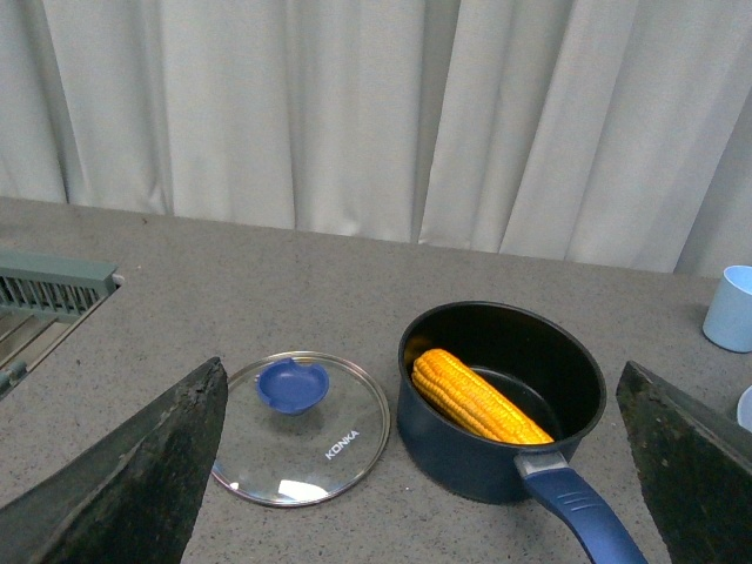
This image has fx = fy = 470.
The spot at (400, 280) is 0cm above the table.
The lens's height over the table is 35cm.
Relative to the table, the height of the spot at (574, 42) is 30cm.
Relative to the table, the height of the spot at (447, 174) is 12cm.
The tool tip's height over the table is 28cm.
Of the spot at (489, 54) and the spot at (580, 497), the spot at (580, 497) is lower.
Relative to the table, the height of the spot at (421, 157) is 14cm.
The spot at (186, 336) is 0cm above the table.
